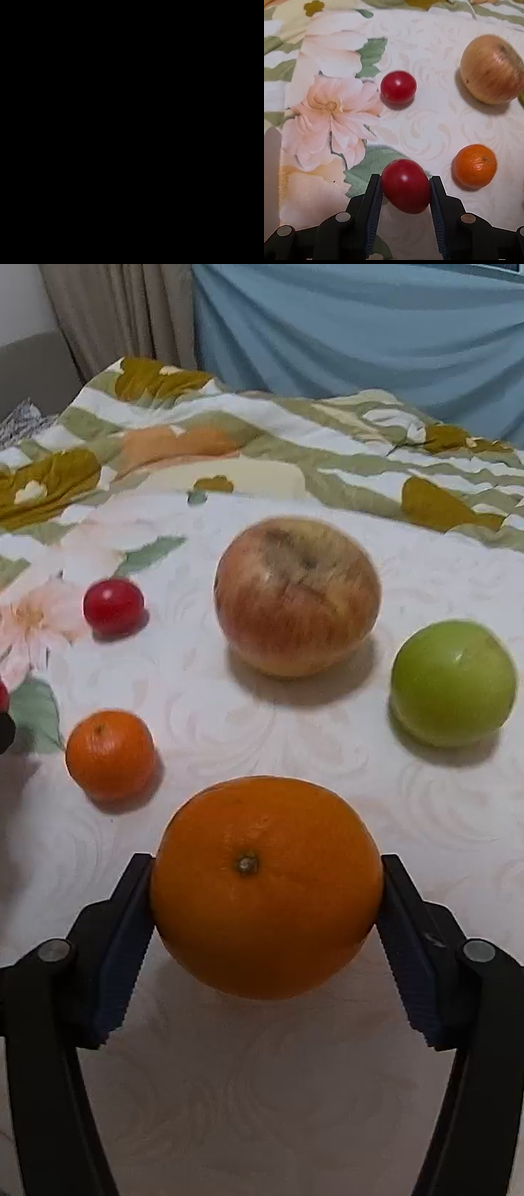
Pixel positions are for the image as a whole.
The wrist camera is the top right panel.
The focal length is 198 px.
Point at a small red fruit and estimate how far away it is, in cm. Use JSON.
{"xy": [406, 192], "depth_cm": 10.0}
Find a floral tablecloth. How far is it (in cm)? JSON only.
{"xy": [439, 127], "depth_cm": 18.1}
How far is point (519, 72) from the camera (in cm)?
15.4
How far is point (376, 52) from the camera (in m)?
0.209
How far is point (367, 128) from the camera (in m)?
0.169
